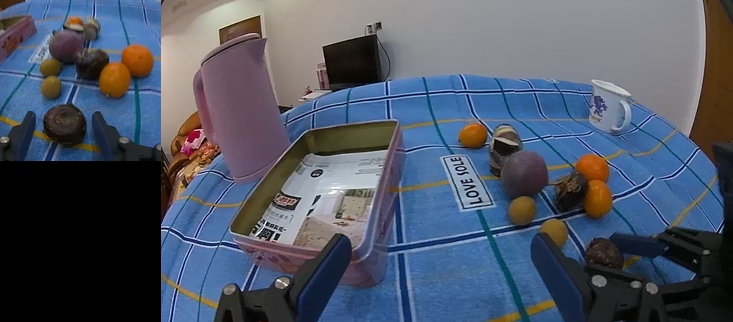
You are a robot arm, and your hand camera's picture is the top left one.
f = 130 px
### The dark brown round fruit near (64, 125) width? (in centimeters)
3.8 centimeters

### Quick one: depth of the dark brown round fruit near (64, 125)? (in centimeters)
10.4 centimeters

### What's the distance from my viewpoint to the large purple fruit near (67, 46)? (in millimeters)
170 millimeters

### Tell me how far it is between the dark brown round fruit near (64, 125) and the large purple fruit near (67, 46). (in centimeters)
10.5 centimeters

